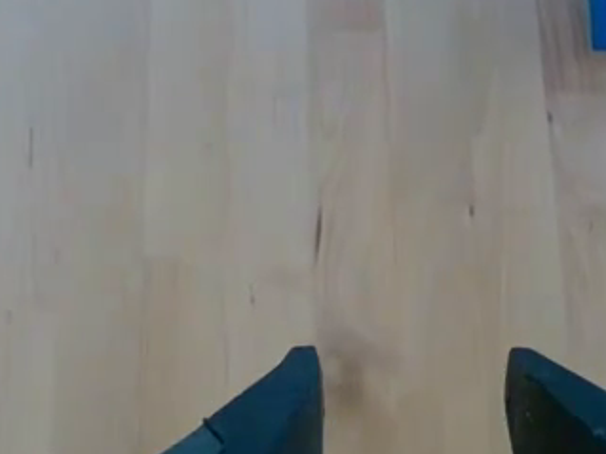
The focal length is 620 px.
| the spot at pixel (540, 227) depth value | 13.7 inches. |
| the spot at pixel (16, 183) observed depth | 14.4 inches. |
| the spot at pixel (198, 434) camera depth | 2.9 inches. |
| viewer distance to the spot at pixel (166, 318) | 13.5 inches. |
